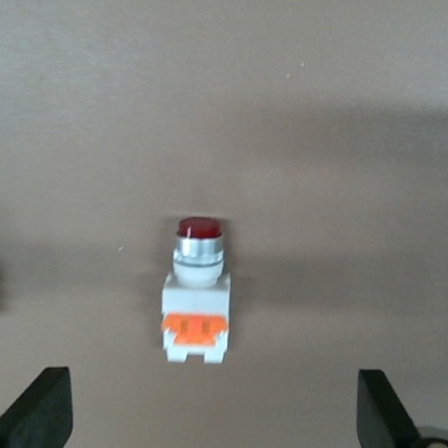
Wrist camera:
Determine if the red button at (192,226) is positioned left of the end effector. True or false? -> true
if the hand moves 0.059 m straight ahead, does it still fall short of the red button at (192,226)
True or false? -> true
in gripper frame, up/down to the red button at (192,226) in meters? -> up: 0.045 m
